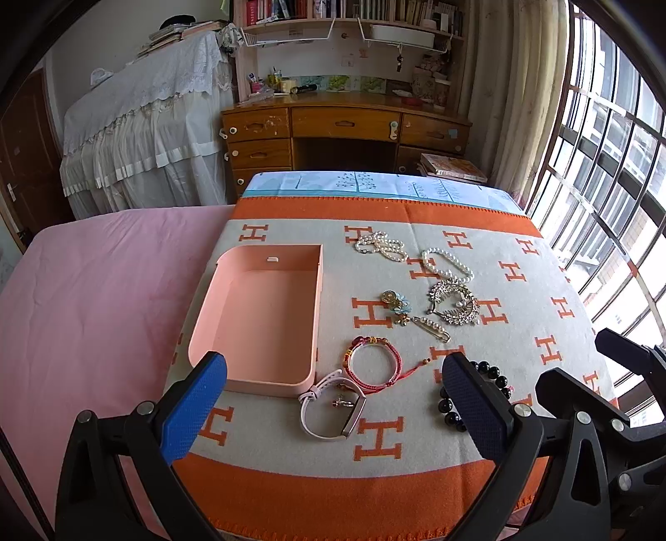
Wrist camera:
> So how far away from us is the spot at pixel (405, 200) in this picture? Roughly is fine. Tell me briefly.
47cm.
> I need to know: is the spot at pixel (129, 151) nearer the camera than the spot at pixel (340, 294) is? Answer yes or no.
no
> I'm checking: the spot at pixel (152, 168) further than 190cm from the camera? Answer yes or no.
no
> Estimate the camera's range to the spot at pixel (530, 380). Roughly is fine. Tell me briefly.
Looks like 23cm.
> Is the spot at pixel (513, 160) nearer than 110cm to the camera or not? Answer yes or no.
yes
> If I'm looking through this camera, how far away is the spot at pixel (419, 321)? Roughly is fine. Tell me briefly.
30cm or so.
> What is the distance between the spot at pixel (530, 380) and the spot at pixel (340, 294), measured point to point? Roughly is fine. Tell me briefly.
I'd say 28cm.
> How far does the spot at pixel (513, 160) sit from the spot at pixel (419, 321)? Roughly is fine. Tell me briefly.
78cm
